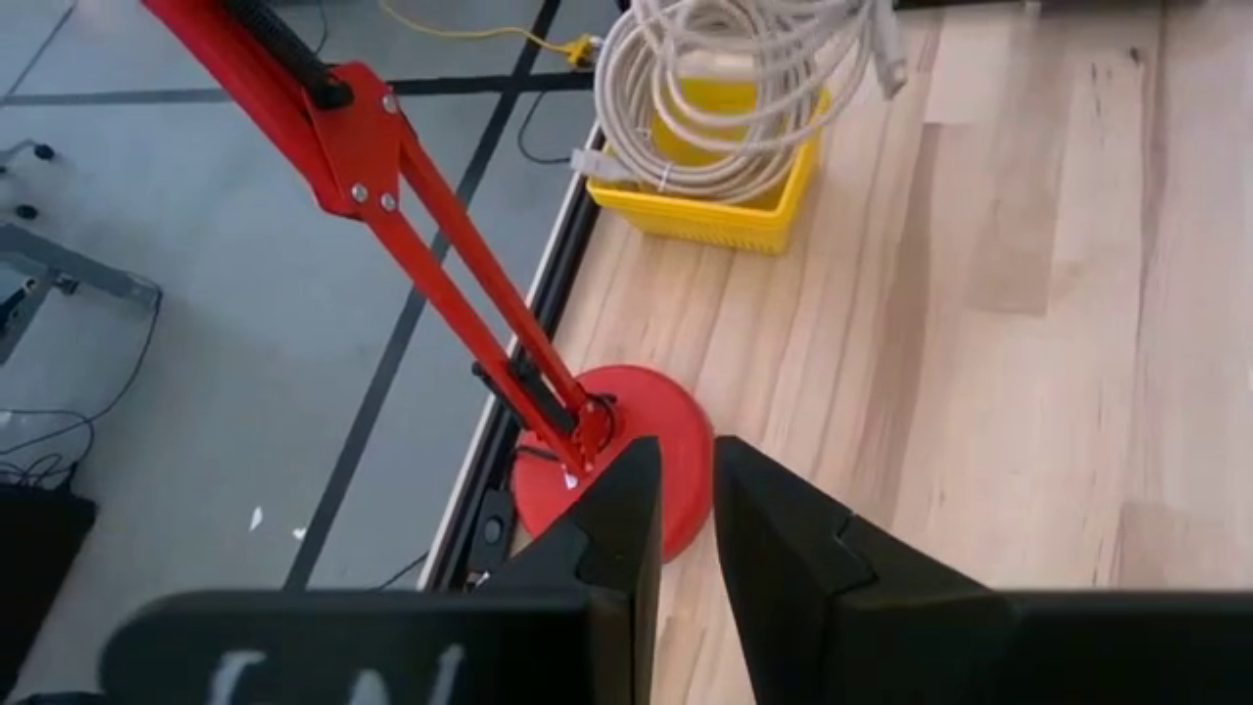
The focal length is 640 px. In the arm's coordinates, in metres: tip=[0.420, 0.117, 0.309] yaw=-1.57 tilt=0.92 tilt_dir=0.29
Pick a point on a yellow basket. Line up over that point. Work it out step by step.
Yellow basket: pixel (750, 226)
Where the gripper would land: (845, 639)
Error right in the picture ≈ -0.016 m
Error up in the picture ≈ 0.250 m
Picture right, in the arm's axes = (cos(yaw), sin(yaw)) = (cos(-1.57), sin(-1.57)) = (0.001, -1.000)
Picture up, in the arm's axes = (-sin(yaw), cos(yaw)) = (1.000, 0.001)
Move = error right × picture right + error up × picture up = -0.016 × (0.001, -1.000) + 0.250 × (1.000, 0.001) = (0.250, 0.016) m
Target = tip + move = (0.420, 0.117) + (0.250, 0.016) = (0.670, 0.133) m
Length of the move = √(0.250² + 0.016²) = 0.251 m
Lined up to begin with (within 0.02 m)? 0.251 ≥ 0.02, so no
